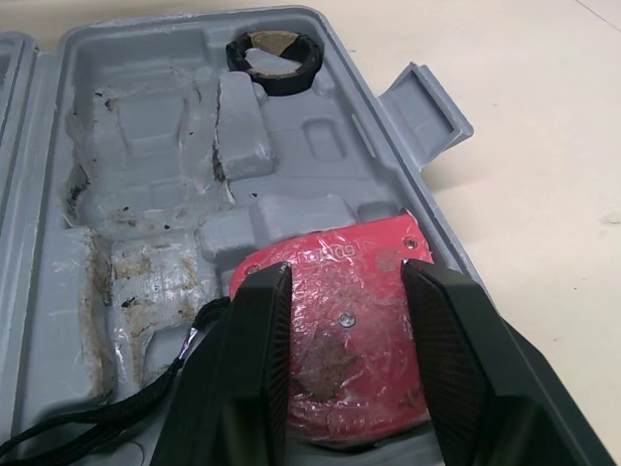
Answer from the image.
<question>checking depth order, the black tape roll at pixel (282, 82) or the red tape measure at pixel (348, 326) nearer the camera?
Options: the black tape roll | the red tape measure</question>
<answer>the red tape measure</answer>
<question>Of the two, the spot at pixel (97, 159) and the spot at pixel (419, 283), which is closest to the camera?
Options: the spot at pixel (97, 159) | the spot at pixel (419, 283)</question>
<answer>the spot at pixel (419, 283)</answer>
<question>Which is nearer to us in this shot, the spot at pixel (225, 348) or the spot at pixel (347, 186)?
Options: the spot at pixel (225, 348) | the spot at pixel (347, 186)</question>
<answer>the spot at pixel (225, 348)</answer>
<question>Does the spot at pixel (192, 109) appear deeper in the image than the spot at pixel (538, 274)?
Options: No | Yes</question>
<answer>Yes</answer>
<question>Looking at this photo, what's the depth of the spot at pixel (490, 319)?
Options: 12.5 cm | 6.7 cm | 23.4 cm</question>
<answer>6.7 cm</answer>
